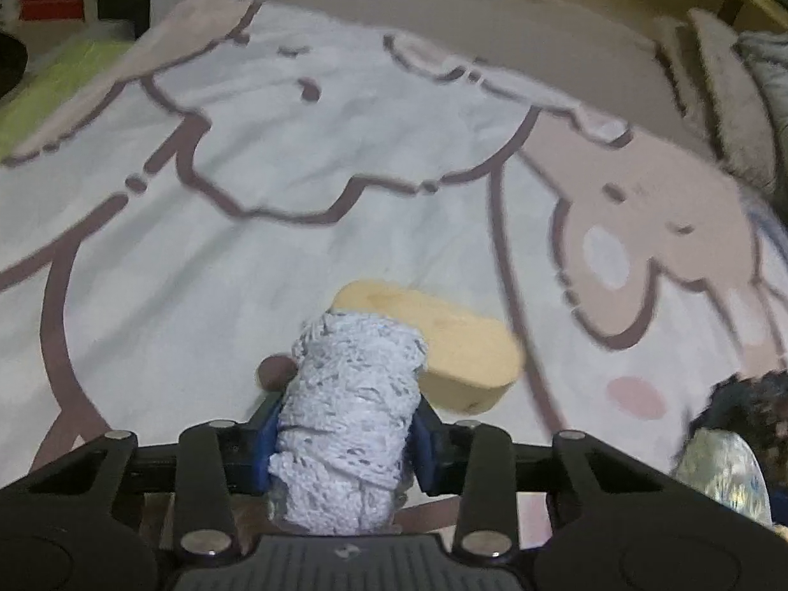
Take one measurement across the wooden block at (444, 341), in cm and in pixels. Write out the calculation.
Actual span ~ 7.7 cm
Opposite edges: (381, 281), (501, 395)
Apparent span = sqrt((501 - 381)**2 + (395 - 281)**2) = 166 px
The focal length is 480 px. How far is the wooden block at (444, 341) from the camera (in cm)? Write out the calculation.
Depth = focal length * actual span / apparent span = 480 * 7.7 / 166 = 22.3 cm
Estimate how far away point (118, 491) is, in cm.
7.2
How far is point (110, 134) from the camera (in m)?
0.275
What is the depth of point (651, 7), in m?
0.898
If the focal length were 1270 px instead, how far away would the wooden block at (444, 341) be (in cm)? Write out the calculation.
Depth = focal length * actual span / apparent span = 1270 * 7.7 / 166 = 58.9 cm
